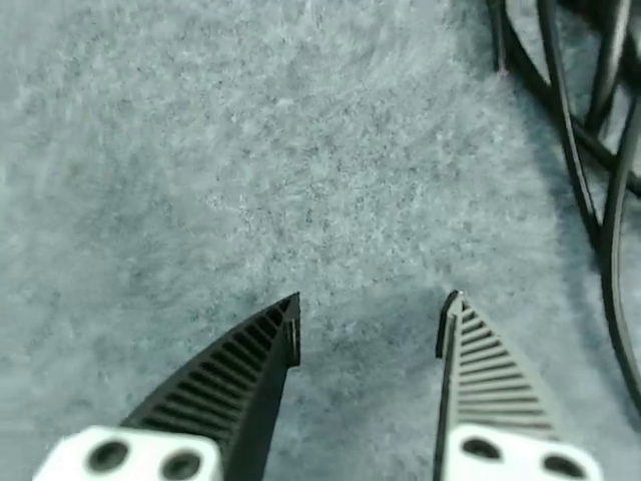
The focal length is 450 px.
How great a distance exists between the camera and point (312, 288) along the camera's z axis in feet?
0.44

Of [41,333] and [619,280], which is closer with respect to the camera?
[619,280]

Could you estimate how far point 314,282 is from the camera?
13.3 centimetres

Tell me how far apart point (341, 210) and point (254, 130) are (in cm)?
3.7

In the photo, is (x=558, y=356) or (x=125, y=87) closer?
(x=558, y=356)

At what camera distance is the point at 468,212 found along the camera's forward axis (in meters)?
0.12

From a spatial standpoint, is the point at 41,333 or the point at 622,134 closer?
the point at 622,134

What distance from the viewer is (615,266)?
11.0cm

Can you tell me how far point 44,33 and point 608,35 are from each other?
18.1cm

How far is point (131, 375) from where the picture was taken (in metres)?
0.15

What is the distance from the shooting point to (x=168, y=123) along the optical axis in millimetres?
148

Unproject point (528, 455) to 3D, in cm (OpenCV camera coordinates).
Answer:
(3.3, 3.4, 7.1)

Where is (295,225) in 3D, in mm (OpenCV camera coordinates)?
(-5, -3, 135)

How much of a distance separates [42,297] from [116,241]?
37mm

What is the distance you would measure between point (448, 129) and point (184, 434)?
98mm

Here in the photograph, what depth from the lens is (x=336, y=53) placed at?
134mm

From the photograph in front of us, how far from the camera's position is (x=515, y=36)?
12.0 centimetres

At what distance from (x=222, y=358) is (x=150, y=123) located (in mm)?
87

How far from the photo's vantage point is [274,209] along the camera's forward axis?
137mm

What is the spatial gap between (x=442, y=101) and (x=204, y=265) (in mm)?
84

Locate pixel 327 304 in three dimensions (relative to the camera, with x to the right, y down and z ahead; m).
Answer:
(0.004, 0.020, 0.132)
